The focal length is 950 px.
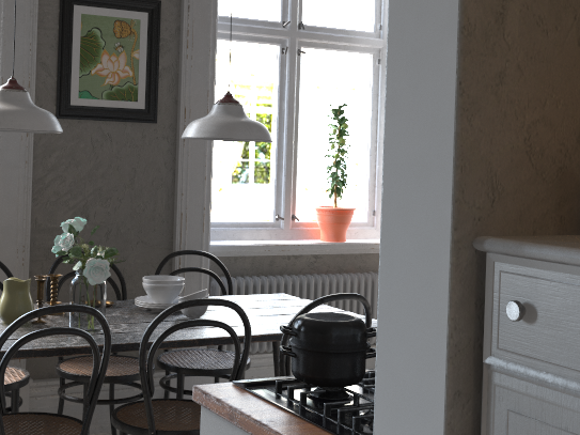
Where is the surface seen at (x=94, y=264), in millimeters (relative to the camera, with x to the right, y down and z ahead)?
(-696, 167, 3352)

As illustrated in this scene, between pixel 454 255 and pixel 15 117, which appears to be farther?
pixel 15 117

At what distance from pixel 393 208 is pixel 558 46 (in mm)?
350

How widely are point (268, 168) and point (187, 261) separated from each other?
4820mm

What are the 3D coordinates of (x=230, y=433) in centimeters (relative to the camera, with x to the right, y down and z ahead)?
(-13, 47, 209)

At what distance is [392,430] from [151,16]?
11.6 feet

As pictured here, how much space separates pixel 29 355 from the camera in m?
3.13

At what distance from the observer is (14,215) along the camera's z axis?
4369 mm

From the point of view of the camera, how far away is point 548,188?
4.76ft

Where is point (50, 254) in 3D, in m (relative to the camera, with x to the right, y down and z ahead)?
(-1.15, 0.18, 4.50)

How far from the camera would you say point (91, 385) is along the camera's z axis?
3099 mm

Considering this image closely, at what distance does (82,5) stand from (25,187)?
918 mm

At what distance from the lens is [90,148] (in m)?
4.56

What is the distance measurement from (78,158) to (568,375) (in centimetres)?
360

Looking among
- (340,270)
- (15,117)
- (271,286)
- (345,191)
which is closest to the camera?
(15,117)

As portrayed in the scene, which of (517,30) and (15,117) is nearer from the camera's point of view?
(517,30)

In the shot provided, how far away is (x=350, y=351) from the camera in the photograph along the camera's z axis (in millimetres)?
2111

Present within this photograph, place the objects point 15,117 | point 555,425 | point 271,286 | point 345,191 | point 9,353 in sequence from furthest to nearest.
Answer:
point 345,191
point 271,286
point 15,117
point 9,353
point 555,425

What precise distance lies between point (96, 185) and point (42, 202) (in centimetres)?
28

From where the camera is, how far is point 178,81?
15.6 ft

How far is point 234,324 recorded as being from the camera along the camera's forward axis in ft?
12.3

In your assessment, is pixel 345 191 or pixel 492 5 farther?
pixel 345 191

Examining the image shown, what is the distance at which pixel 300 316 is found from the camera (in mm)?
2181
